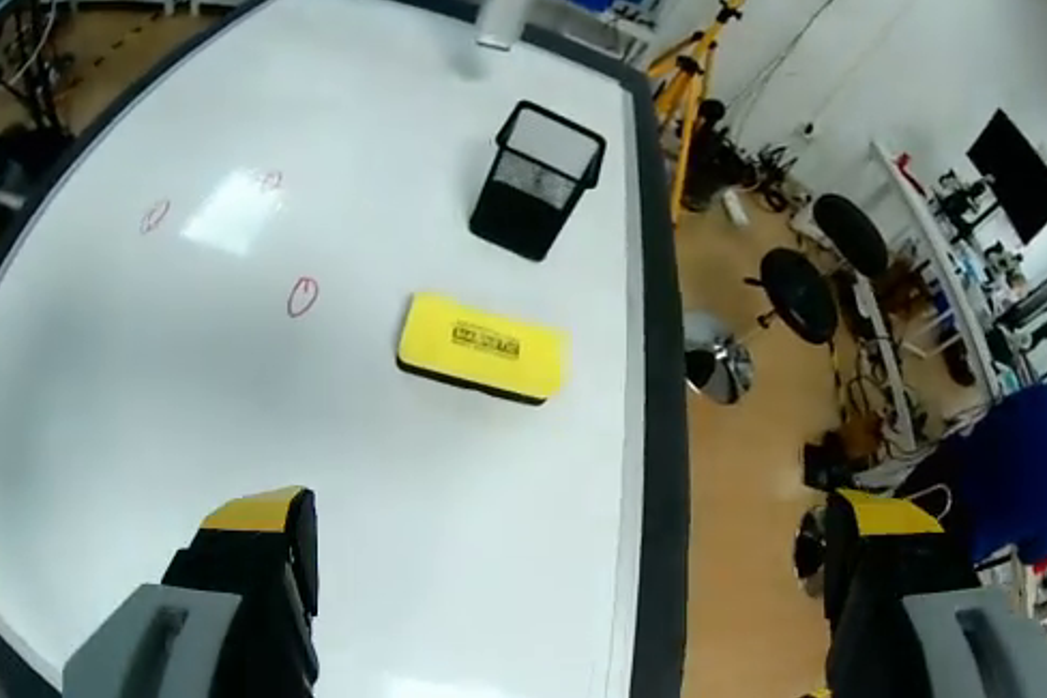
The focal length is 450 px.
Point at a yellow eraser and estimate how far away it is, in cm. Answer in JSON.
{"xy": [453, 344], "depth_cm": 28.5}
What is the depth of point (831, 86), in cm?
221.7
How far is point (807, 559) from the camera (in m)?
1.23
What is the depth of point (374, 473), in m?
0.24
